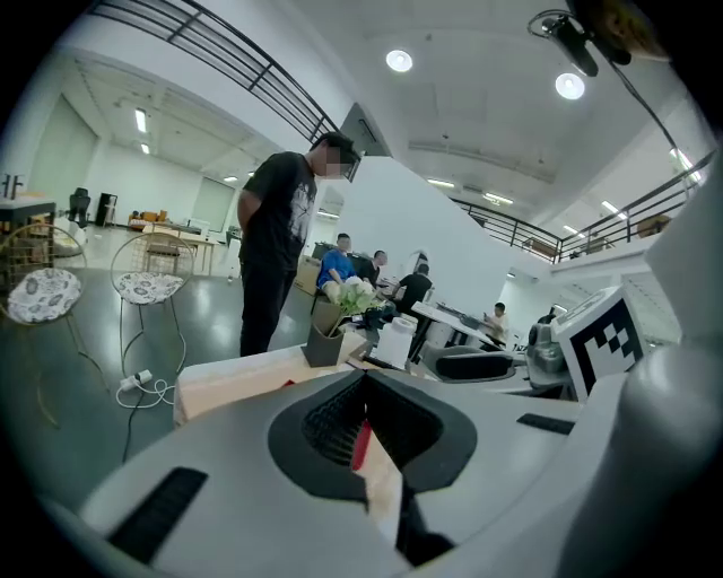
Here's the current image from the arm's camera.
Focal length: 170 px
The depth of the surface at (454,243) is 2.9 m.
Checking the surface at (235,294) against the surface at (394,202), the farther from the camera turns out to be the surface at (394,202).
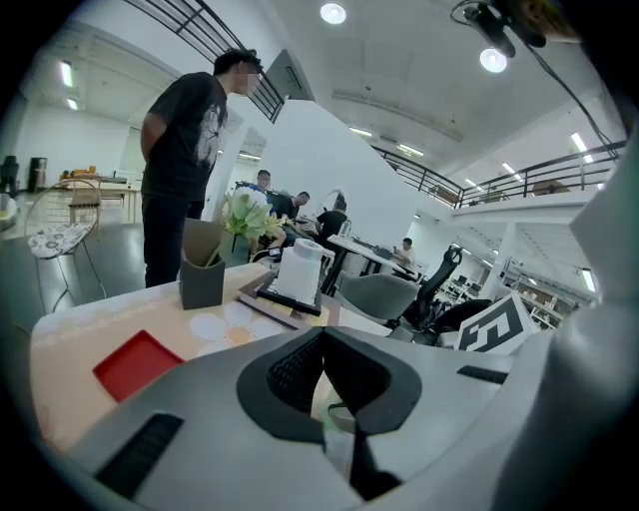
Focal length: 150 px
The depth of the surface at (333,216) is 2.5 m.
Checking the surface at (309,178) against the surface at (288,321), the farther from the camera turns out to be the surface at (309,178).
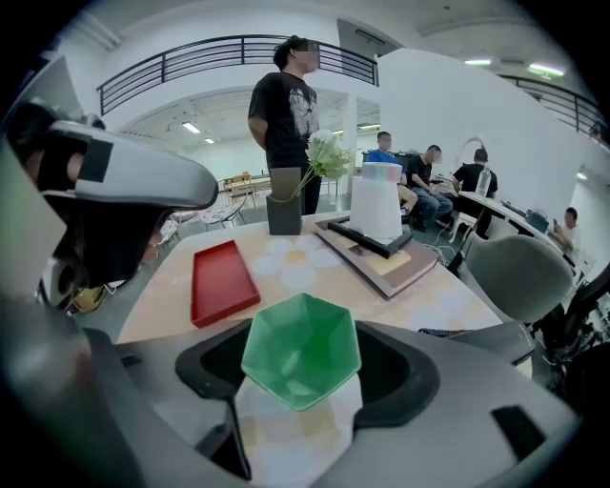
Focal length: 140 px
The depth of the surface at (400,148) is 2.3 m.
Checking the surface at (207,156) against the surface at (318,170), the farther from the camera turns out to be the surface at (207,156).
